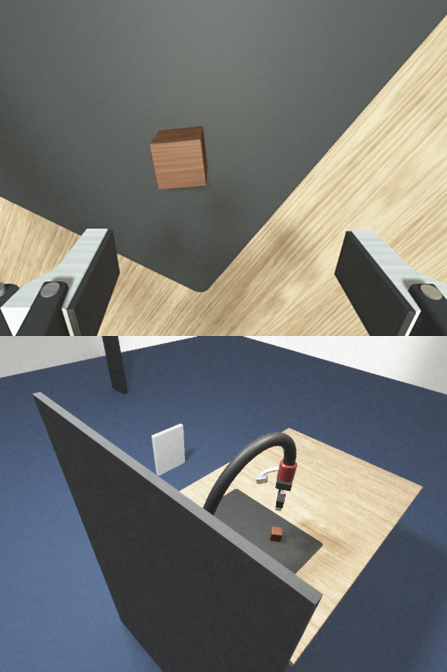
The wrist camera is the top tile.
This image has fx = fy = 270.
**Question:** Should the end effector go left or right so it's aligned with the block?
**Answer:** left

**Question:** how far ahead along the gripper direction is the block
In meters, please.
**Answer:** 0.120 meters

